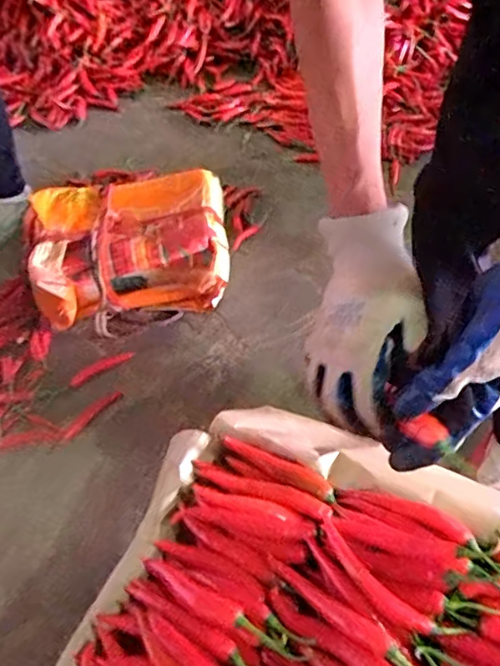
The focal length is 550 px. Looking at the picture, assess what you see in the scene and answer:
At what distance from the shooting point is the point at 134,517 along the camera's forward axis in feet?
2.883

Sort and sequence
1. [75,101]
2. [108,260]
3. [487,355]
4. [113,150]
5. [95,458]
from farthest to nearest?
[75,101]
[113,150]
[108,260]
[95,458]
[487,355]

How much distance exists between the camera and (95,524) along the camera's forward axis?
34.19 inches

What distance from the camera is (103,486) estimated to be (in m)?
0.906

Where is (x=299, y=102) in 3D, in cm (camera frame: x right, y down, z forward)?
(13.3, -59.1, 143.6)

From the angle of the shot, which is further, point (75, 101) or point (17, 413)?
point (75, 101)

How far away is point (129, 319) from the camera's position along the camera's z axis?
1.080 meters

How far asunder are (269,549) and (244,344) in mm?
585

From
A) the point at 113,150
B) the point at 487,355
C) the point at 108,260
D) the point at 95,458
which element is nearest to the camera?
the point at 487,355

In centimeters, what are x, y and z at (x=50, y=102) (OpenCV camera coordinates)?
(-53.2, -62.3, 159.8)

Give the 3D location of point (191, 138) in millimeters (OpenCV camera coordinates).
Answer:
(-144, -502, 1477)

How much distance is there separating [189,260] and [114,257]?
0.133 meters

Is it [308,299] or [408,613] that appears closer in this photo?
[408,613]

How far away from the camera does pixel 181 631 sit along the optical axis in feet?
1.490

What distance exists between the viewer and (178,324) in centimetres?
108.4

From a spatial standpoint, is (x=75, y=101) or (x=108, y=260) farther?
(x=75, y=101)

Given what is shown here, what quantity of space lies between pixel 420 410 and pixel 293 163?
1099 millimetres

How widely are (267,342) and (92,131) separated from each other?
0.852m

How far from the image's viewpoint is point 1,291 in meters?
1.138

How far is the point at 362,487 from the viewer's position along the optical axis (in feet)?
1.718

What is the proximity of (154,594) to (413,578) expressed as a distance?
0.229 meters

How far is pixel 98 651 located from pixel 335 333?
340 millimetres

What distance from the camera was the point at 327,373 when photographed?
1.283 ft
